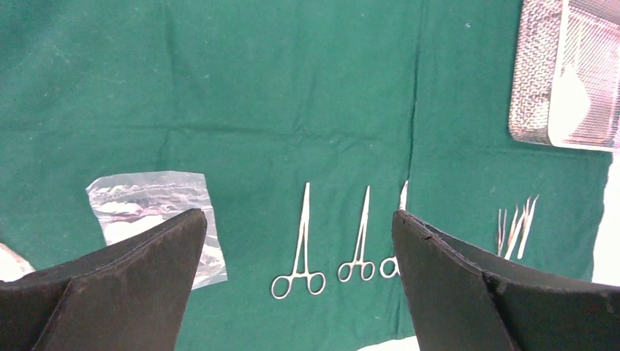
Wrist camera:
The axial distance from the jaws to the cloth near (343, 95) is 23.4 cm.
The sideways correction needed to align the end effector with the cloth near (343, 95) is 4.4 cm to the right.
